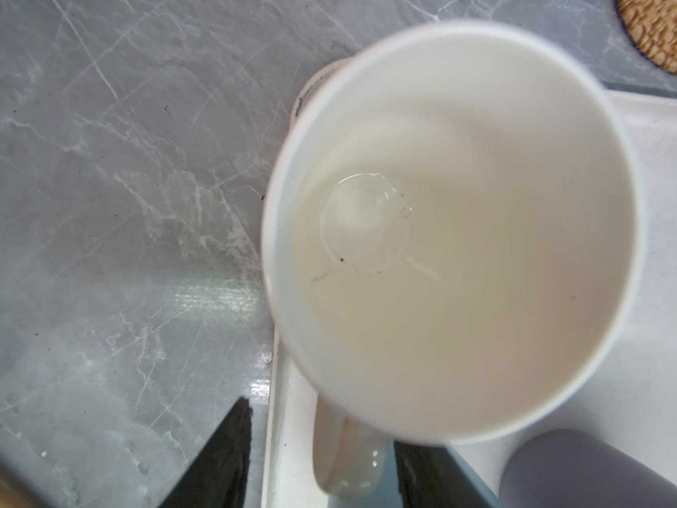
[INFO] point-to-point distance the spot at (x=623, y=114)–the spot at (x=181, y=177) (mm): 241
[INFO] the spot at (x=58, y=369) ↔ the spot at (x=114, y=385) distance (mm): 30
[INFO] the spot at (x=46, y=345) distance from the spot at (x=624, y=168) (mm): 242
[INFO] the spot at (x=58, y=369) depth value (mm): 159
